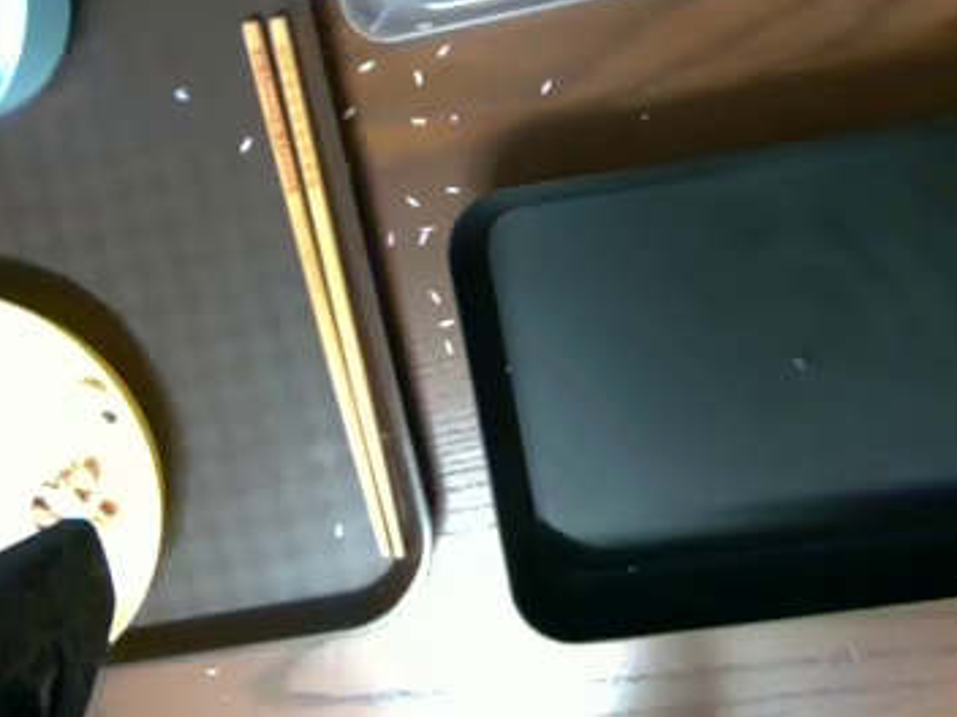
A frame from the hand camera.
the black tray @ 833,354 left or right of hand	right
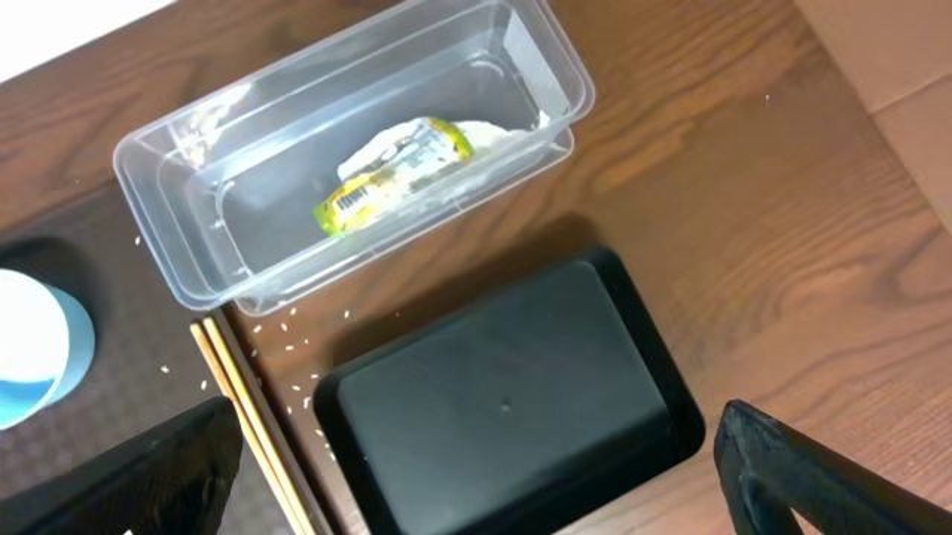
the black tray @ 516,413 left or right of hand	right
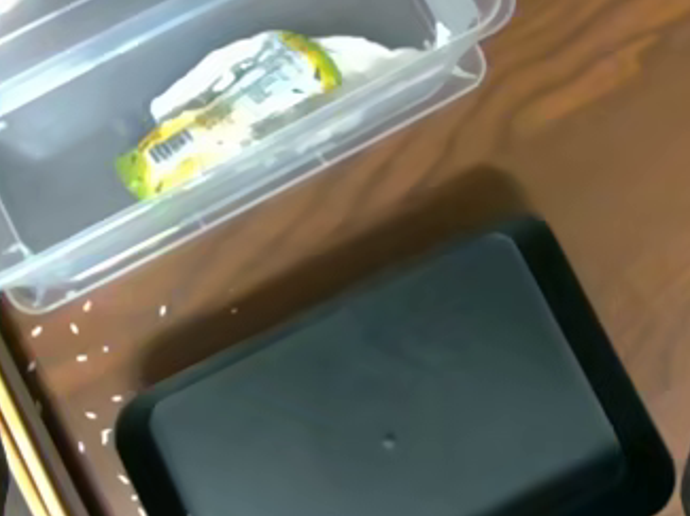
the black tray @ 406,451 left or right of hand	right
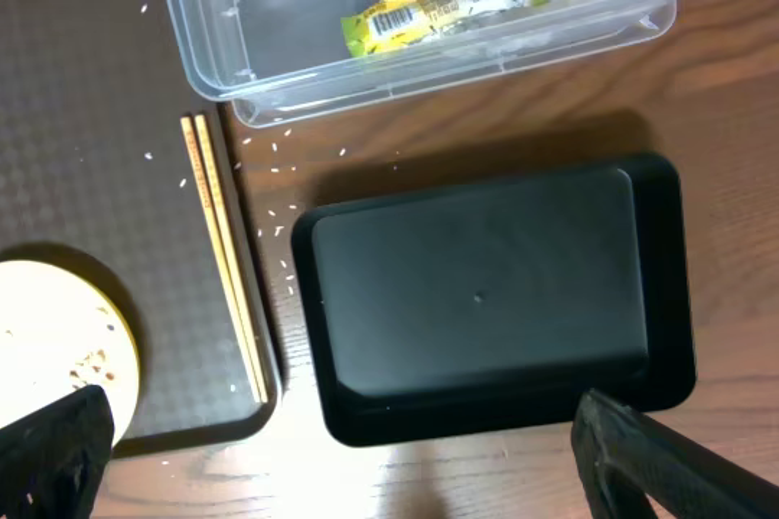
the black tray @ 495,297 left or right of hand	right
